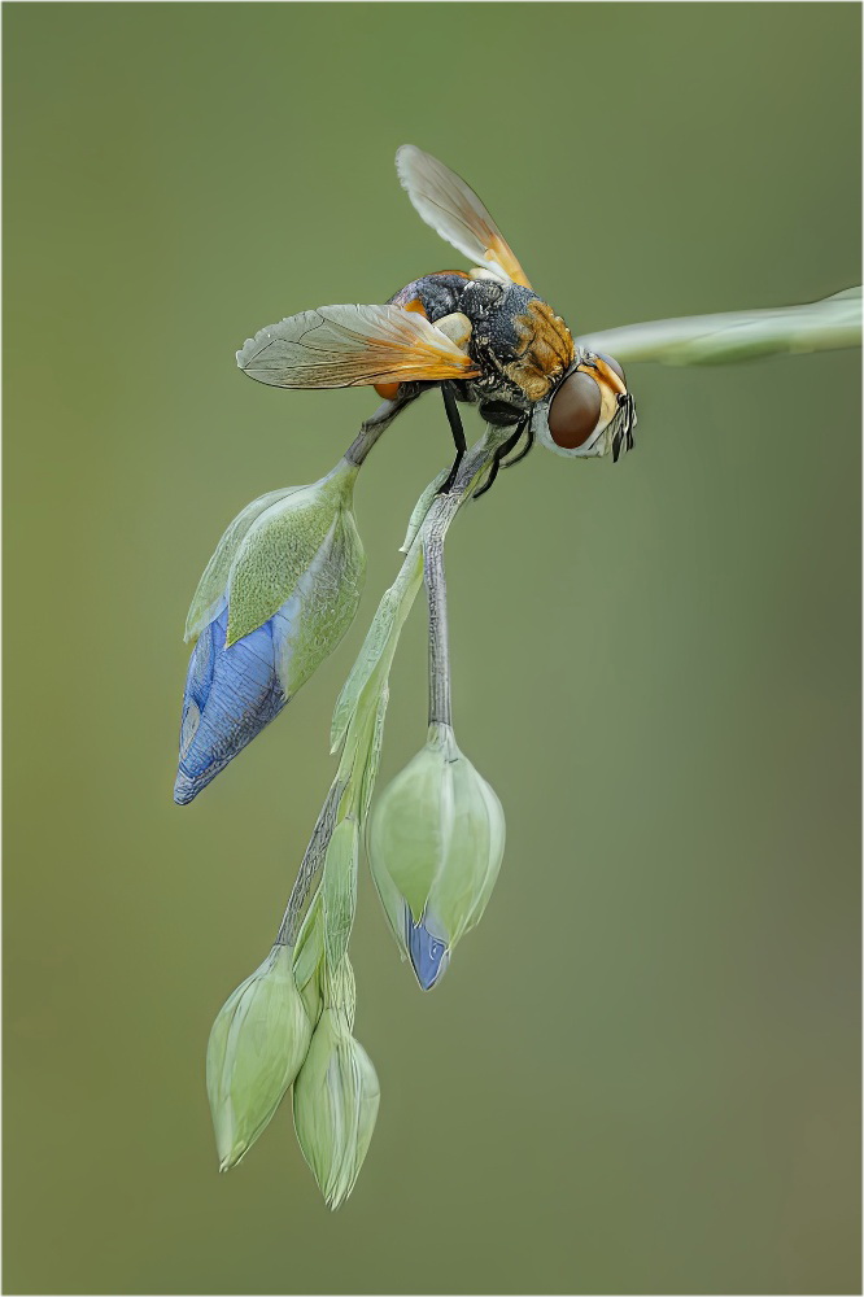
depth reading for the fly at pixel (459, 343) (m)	0.061
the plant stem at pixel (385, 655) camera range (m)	0.053
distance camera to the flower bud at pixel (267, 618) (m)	0.056
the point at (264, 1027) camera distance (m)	0.055
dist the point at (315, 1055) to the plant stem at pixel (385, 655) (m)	0.011
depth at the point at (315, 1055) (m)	0.056
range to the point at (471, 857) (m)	0.053
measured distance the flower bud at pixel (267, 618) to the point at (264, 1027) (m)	0.011
